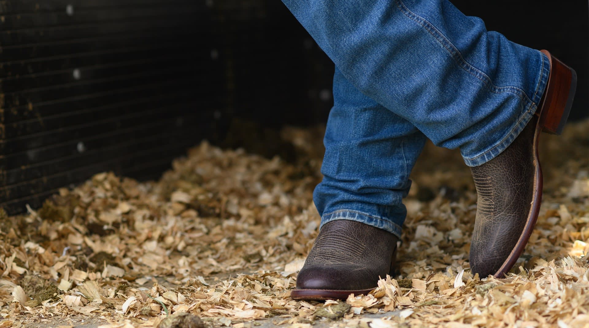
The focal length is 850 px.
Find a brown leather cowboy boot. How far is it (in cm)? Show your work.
Position in the image: (517, 181)
Edges: (480, 277), (563, 64)
Span in pixels = √((563 - 480)² + (277 - 64)²) = 229 px
Physical span ≈ 27.7 cm
Distance from the camera = focal length × physical span / span in pixels = 850 × 27.7 / 229 = 102.8 cm
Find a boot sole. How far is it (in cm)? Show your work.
Position in the image: (548, 124)
Edges: (502, 277), (563, 64)
Span in pixels = √((563 - 502)² + (277 - 64)²) = 222 px
Physical span ≈ 26.8 cm
Distance from the camera = focal length × physical span / span in pixels = 850 × 26.8 / 222 = 102.6 cm
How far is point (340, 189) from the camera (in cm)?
109.2
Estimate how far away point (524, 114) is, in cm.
101.0
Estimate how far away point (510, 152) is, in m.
1.02
